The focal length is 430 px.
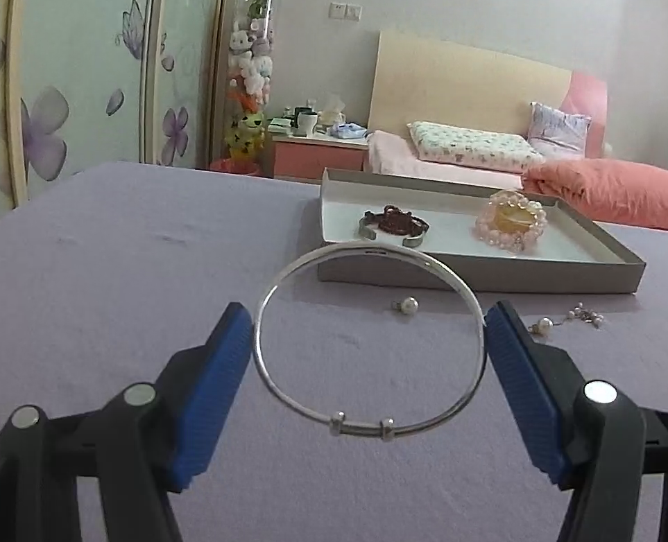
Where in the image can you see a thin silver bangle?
[303,407]

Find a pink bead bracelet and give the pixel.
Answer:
[511,223]

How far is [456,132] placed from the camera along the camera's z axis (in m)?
2.06

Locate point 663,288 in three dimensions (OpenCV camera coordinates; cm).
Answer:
(36.9, 3.6, 37.8)

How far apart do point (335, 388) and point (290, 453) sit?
55mm

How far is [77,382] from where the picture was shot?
0.21 meters

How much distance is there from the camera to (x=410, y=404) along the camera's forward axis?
0.24 meters

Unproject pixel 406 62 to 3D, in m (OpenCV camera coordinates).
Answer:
(0.379, -1.116, 2.069)

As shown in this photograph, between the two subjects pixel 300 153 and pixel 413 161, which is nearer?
pixel 413 161

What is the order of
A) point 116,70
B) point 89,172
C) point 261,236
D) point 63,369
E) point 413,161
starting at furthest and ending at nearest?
point 413,161 > point 116,70 > point 89,172 > point 261,236 > point 63,369

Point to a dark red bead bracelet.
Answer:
(393,220)

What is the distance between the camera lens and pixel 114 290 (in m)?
0.29

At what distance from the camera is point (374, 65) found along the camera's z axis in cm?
212.9

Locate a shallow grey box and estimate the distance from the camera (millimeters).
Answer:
[580, 282], 352 millimeters

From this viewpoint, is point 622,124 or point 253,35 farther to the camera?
point 622,124

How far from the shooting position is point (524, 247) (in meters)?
0.43

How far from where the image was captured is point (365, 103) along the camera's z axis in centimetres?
224.4

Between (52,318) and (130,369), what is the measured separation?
0.270 ft

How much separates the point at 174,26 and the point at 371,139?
1121 mm

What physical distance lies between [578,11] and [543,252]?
2.46m

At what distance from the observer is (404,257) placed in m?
0.14
